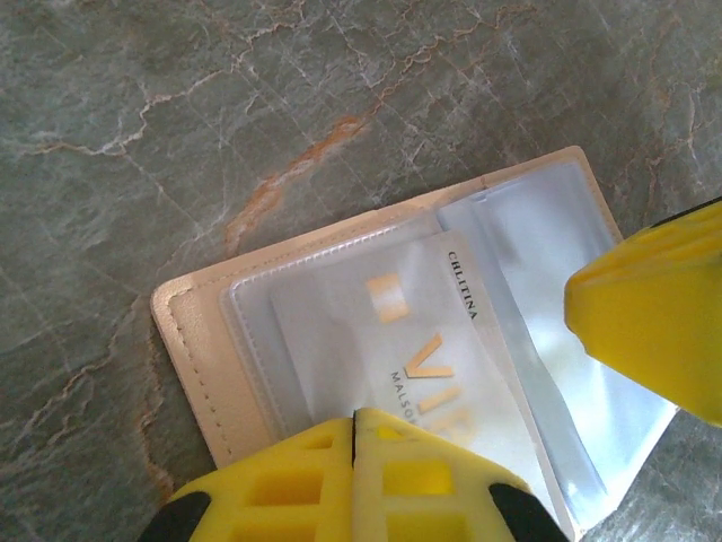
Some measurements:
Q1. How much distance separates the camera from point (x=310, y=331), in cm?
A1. 10.0 cm

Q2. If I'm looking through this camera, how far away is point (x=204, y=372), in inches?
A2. 3.5 in

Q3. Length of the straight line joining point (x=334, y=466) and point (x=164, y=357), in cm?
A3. 4.2 cm

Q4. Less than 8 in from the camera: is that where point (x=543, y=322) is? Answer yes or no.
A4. Yes

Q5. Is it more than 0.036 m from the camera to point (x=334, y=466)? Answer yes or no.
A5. Yes

